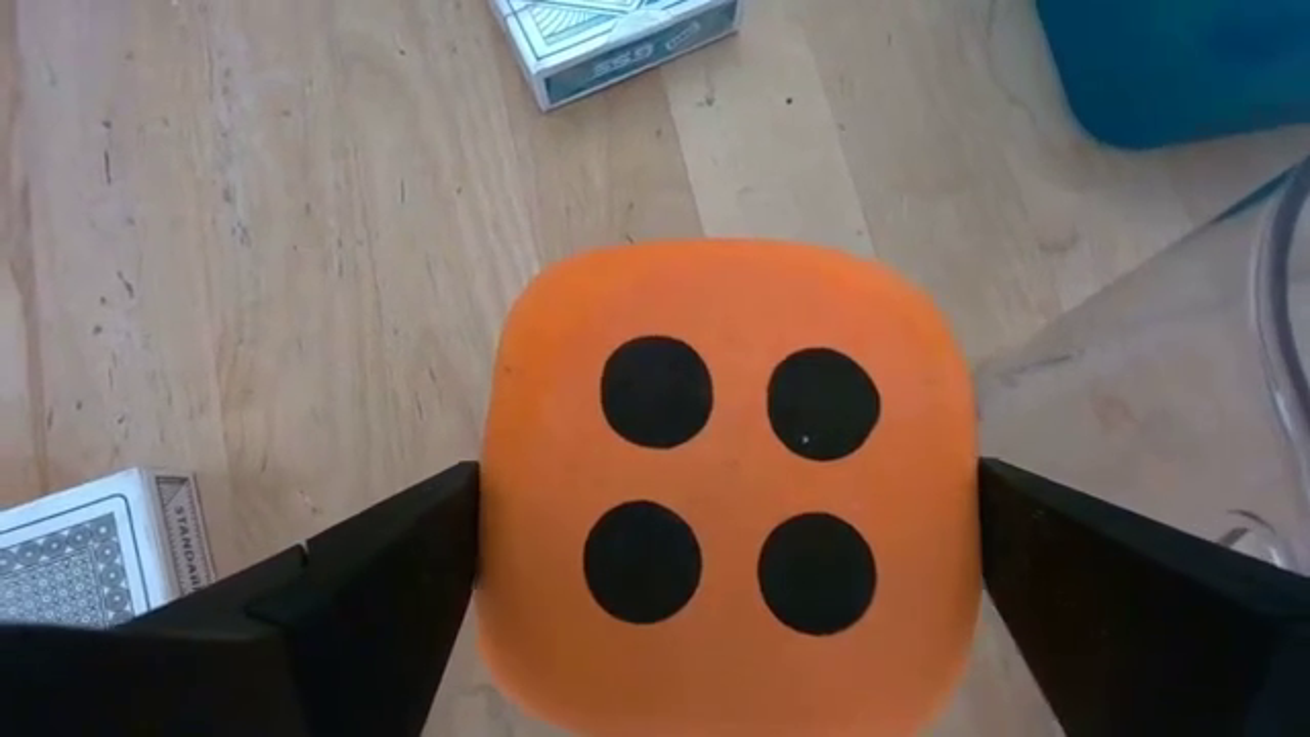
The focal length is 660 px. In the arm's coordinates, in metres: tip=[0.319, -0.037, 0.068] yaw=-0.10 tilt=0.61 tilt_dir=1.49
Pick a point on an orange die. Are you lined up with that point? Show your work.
Orange die: pixel (721, 482)
Spot straight below the gripper: (721, 484)
Offset right in the image ≈ -0.001 m
Offset up in the image ≈ -0.001 m
Image right, in the arm's axes = (cos(yaw), sin(yaw)) = (cos(-0.10), sin(-0.10)) = (0.995, -0.100)
Image up, in the arm's axes = (-sin(yaw), cos(yaw)) = (0.100, 0.995)
Move = offset right * image right + offset up * image up = -0.001 * (0.995, -0.100) + (-0.001) * (0.100, 0.995) = (-0.001, -0.001) m
Goal = tip + move = (0.319, -0.037) + (-0.001, -0.001) = (0.318, -0.038) m
Length of the move = sqrt((-0.001)^2 + (-0.001)^2) = 0.001 m
Lined up (within 0.02 m)? 0.001 < 0.02, so yes
